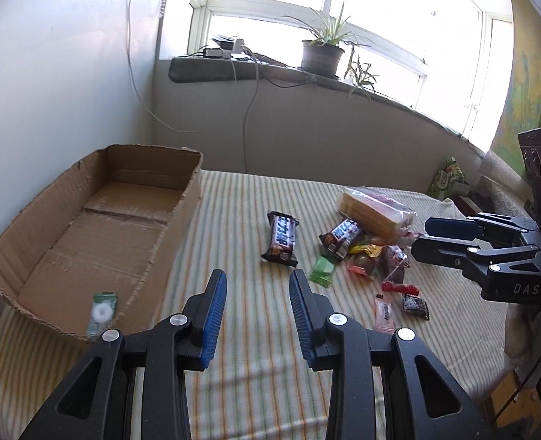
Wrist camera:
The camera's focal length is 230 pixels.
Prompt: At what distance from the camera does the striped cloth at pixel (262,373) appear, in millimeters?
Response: 147

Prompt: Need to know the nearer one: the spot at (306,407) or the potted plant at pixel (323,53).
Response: spot at (306,407)

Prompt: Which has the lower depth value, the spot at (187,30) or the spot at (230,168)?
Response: spot at (230,168)

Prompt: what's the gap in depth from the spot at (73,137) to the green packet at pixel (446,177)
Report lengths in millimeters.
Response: 563

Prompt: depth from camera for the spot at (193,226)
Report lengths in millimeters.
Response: 265

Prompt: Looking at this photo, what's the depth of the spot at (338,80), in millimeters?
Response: 631

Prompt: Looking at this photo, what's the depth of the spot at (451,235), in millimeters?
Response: 161

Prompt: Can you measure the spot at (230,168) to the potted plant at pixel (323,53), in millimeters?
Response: 487

